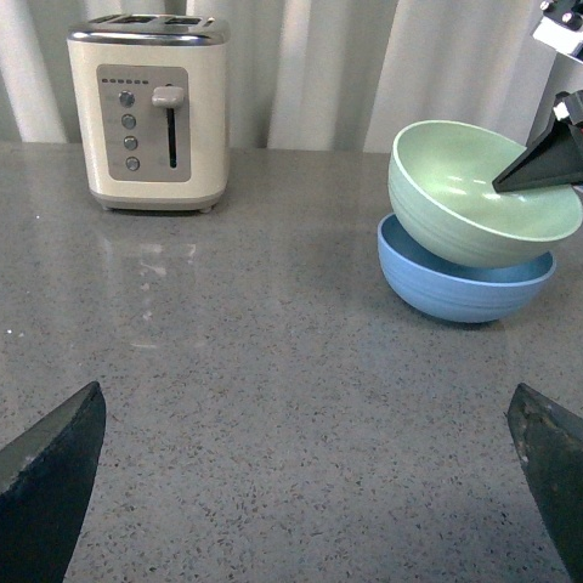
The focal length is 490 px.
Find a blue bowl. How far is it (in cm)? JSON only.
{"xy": [453, 292], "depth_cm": 33.0}
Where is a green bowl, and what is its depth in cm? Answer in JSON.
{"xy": [445, 163], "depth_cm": 40.6}
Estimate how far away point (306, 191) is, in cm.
61.6
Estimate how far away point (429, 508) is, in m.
0.241
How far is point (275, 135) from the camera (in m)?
0.752
